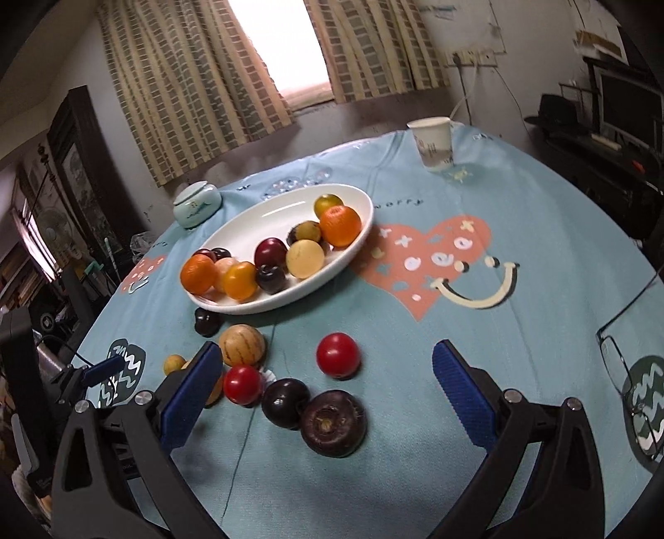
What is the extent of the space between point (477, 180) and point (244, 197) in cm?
48.7

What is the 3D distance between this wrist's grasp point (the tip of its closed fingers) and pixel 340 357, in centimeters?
3.9

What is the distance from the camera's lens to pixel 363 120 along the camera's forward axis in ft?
3.216

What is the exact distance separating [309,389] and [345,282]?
0.363ft

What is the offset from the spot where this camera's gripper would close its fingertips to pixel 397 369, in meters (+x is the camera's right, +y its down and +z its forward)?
(0.046, 0.032, 0.034)

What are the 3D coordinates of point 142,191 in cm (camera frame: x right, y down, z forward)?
(-122.1, -52.2, 128.6)

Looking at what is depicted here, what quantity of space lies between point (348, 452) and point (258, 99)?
45.49 inches

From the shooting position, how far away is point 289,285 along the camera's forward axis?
0.263 m

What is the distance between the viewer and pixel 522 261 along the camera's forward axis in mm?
183

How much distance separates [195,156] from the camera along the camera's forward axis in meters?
1.099

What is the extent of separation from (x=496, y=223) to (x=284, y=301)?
23.4cm

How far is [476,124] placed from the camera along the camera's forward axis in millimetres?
872

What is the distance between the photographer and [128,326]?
1.062 ft

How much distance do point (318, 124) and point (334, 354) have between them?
1.111 m

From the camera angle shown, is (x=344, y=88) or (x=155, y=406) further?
(x=344, y=88)

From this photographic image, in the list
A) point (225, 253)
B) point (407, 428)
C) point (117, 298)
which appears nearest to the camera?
point (407, 428)

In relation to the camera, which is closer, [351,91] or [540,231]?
[540,231]

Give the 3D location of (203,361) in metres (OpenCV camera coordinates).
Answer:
(-0.051, 0.037, 0.090)

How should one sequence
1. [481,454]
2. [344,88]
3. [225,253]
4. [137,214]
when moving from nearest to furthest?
[481,454] < [225,253] < [344,88] < [137,214]

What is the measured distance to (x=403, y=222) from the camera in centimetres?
29.3

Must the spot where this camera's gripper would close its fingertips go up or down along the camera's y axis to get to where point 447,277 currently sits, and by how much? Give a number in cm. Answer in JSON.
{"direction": "up", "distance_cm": 3.1}

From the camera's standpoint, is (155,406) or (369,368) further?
(369,368)

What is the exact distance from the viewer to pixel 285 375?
0.190m

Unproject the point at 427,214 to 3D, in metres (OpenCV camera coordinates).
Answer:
(0.119, -0.069, 0.287)

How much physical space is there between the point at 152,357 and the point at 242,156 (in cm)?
114.0

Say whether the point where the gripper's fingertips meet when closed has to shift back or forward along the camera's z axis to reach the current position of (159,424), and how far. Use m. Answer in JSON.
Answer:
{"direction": "back", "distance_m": 0.074}

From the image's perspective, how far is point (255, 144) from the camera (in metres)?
1.094
